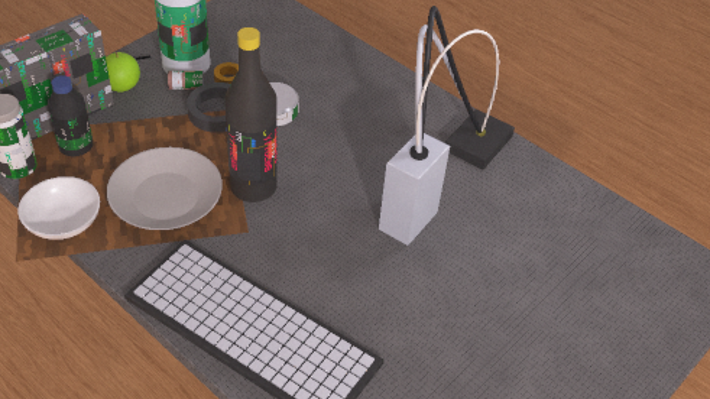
Checking: how far is the keyboard at (x=256, y=334) from my camera right now? Answer in metres. Format: JSON
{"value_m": 1.23}
whats closer to the camera the surface at (x=9, y=391) or the surface at (x=161, y=307)
Format: JSON
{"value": "surface at (x=161, y=307)"}
What distance separates the bowl at (x=60, y=207) from the camera? Answer in metres. Format: JSON
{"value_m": 1.39}
